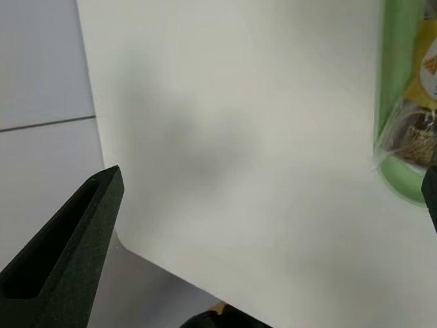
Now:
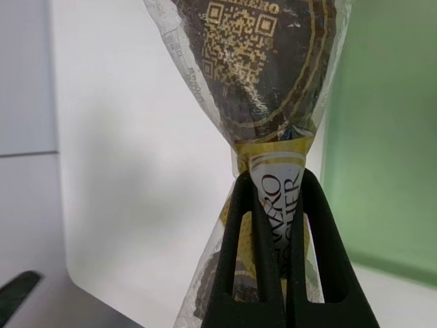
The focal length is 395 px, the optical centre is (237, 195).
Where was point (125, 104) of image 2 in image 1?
[161, 51]
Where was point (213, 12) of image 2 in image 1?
moved
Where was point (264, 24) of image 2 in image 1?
out of view
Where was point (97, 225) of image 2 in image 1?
[145, 184]
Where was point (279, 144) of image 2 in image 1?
moved
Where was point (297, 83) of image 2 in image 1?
moved
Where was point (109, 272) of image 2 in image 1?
[161, 231]
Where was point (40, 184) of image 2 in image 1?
[85, 148]
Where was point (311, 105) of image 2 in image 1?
moved
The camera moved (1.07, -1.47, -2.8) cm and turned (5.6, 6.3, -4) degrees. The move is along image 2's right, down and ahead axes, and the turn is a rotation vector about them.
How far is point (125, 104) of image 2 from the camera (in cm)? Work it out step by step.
In image 1: (161, 51)
Lens distortion: small
Corrected for the turn = (161, 51) rotated by (-5.6, -6.3, 4) degrees = (127, 84)
Disparity in y = 84 - 104 = -20 px
Pixels from centre = 84 - 195 = -111 px
Depth = (focal length * move down - pixels from centre * move ahead) / disparity = (395 * (-1.47) - (-111) * (-2.8)) / (-20) = (-580.65 - 310.8) / (-20) = -891.45 / (-20) = 44.6 cm
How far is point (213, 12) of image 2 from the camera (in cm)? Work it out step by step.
In image 1: it moved, so can't triangulate
Depth ≈ 8.8 cm
